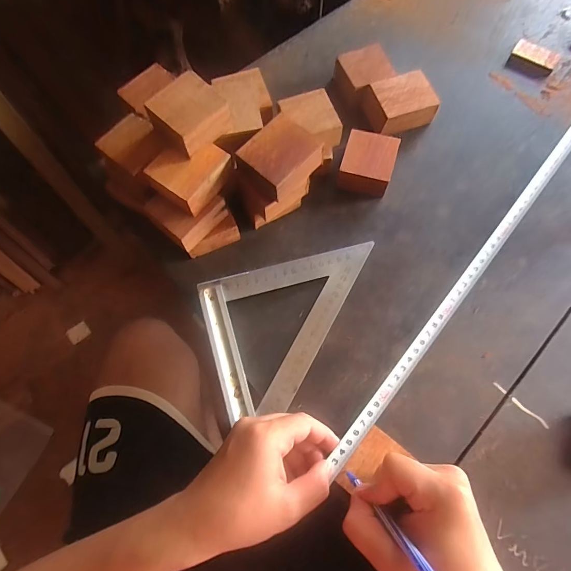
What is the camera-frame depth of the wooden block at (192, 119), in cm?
33.1
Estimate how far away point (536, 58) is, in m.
0.452
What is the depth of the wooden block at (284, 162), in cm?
34.5
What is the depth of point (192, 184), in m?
0.330
